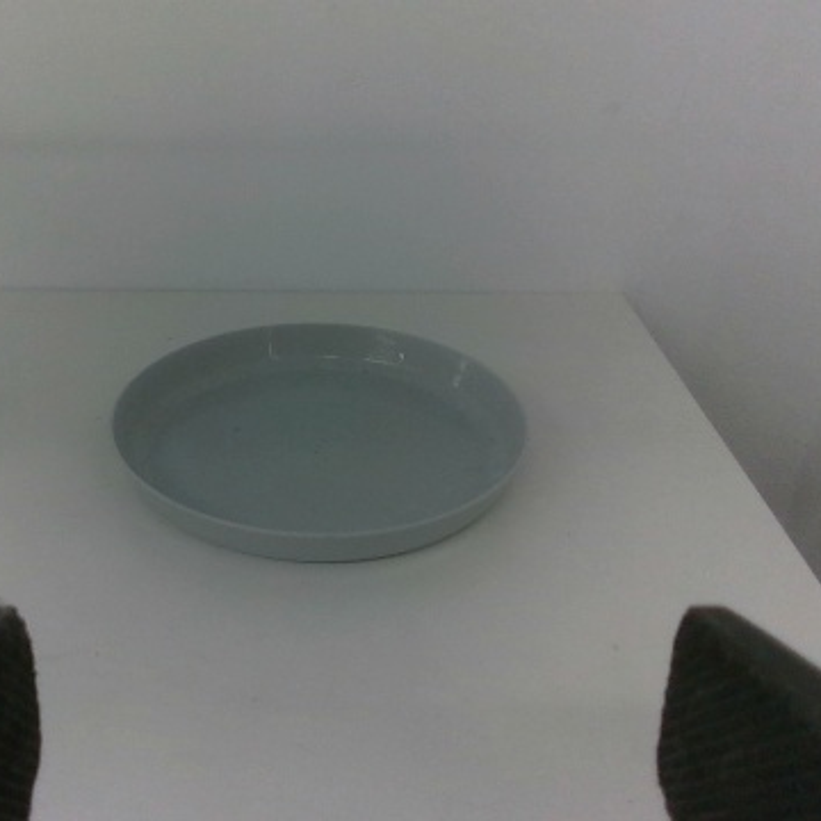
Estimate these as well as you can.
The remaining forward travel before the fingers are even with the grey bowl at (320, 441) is 35cm.
